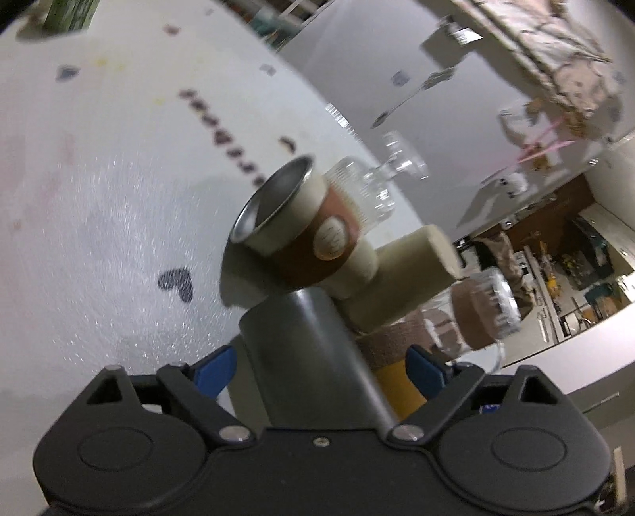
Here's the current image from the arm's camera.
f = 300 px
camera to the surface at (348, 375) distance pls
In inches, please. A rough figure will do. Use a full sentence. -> From the viewpoint of this photo, the surface at (348, 375) is 5 inches away.
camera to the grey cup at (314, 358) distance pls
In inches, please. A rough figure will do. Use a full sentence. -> From the viewpoint of this photo, the grey cup at (314, 358) is 5 inches away.
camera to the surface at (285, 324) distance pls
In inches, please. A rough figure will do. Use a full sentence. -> From the viewpoint of this photo, the surface at (285, 324) is 6 inches away.
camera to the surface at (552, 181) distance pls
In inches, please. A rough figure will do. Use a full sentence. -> From the viewpoint of this photo, the surface at (552, 181) is 33 inches away.
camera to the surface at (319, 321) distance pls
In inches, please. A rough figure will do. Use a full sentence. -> From the viewpoint of this photo, the surface at (319, 321) is 6 inches away.
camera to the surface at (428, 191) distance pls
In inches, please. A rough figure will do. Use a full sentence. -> From the viewpoint of this photo, the surface at (428, 191) is 43 inches away.
